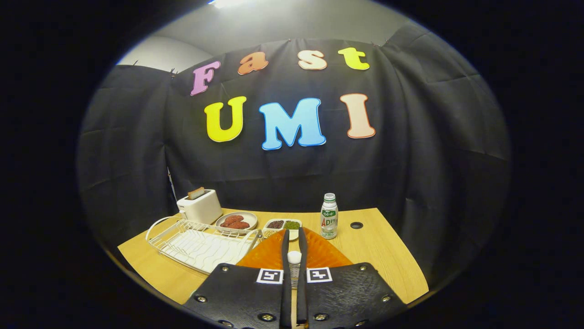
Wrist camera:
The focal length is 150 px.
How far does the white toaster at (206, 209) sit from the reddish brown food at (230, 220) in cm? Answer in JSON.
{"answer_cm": 12.7}
